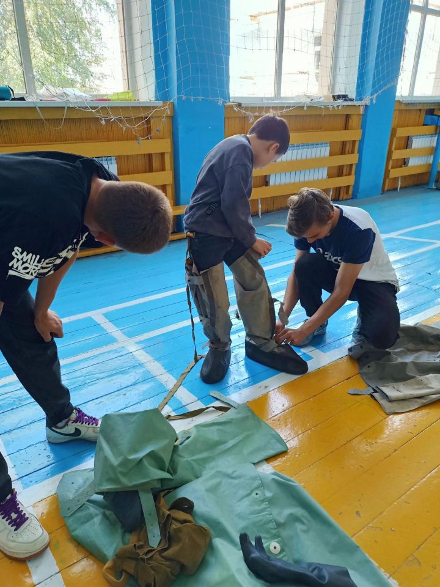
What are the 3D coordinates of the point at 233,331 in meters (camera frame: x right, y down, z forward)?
(0.09, 0.24, 2.72)

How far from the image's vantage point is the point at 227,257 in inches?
87.0

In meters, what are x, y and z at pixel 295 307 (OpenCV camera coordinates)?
(0.54, 0.10, 3.00)

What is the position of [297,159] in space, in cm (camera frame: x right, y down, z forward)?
(101, -174, 546)

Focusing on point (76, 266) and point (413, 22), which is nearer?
point (76, 266)

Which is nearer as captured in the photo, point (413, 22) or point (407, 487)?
point (407, 487)

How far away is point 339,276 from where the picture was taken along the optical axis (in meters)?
2.14

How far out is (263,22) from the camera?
16.3 feet

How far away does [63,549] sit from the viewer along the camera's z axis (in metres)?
1.36

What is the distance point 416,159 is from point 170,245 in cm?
496

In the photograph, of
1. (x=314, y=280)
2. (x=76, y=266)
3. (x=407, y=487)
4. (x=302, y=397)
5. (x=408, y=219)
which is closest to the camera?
(x=407, y=487)

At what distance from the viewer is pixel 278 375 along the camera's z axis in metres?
2.25

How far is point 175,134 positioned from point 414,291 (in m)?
2.72

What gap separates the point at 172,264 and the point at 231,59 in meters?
2.54

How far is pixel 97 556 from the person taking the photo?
132 cm

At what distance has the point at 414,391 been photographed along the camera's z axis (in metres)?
2.02

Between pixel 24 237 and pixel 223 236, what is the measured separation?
118cm

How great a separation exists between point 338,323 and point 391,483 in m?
1.35

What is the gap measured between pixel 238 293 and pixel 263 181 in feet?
11.3

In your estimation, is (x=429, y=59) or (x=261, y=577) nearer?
(x=261, y=577)

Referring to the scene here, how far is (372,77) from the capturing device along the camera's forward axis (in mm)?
5715

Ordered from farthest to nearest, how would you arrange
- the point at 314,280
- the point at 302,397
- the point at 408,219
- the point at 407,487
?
1. the point at 408,219
2. the point at 314,280
3. the point at 302,397
4. the point at 407,487

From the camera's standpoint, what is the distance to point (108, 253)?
412cm
